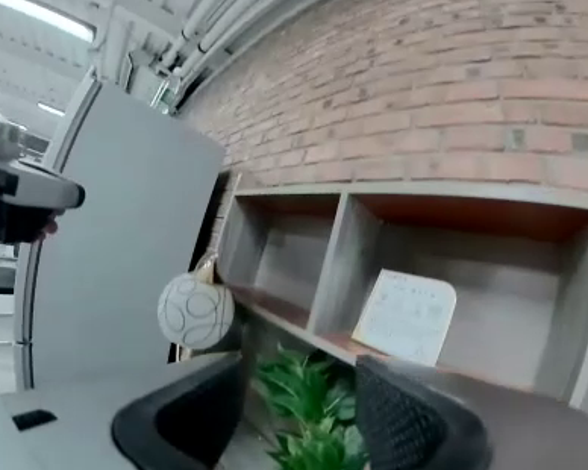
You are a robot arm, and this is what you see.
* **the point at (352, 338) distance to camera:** 0.31 metres
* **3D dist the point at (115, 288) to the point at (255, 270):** 0.48 metres
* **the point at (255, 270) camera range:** 0.60 metres
